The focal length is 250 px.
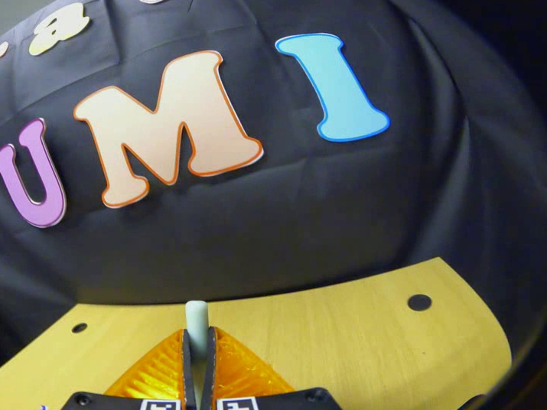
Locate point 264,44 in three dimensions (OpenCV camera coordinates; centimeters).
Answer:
(1.6, -41.1, 44.8)

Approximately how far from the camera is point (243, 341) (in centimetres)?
40.2

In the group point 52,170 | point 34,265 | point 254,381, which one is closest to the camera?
point 254,381

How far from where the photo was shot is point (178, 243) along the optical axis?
1.720 feet

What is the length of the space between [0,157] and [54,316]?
2.115 feet

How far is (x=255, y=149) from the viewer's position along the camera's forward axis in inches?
19.60

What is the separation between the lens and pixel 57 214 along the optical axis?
0.449 meters

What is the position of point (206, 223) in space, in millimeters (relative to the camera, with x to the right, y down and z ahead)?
(-146, 46, 520)

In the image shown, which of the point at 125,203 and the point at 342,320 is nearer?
the point at 342,320

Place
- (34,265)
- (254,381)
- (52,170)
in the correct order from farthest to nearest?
(34,265) > (52,170) > (254,381)

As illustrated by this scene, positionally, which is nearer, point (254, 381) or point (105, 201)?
point (254, 381)

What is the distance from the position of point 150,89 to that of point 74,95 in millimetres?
208

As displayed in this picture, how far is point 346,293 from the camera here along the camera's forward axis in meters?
0.494

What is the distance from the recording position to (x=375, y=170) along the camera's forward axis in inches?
20.38

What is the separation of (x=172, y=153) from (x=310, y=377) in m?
0.541

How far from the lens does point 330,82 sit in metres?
0.470

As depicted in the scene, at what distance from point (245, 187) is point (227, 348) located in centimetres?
43.0

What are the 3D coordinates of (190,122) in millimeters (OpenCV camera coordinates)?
(-160, -199, 467)

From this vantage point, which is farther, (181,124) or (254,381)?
(181,124)

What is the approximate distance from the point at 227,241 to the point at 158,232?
162mm

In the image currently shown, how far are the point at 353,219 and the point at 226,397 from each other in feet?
1.703

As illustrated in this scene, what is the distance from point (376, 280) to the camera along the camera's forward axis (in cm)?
51.2

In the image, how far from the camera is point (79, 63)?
37.8 cm
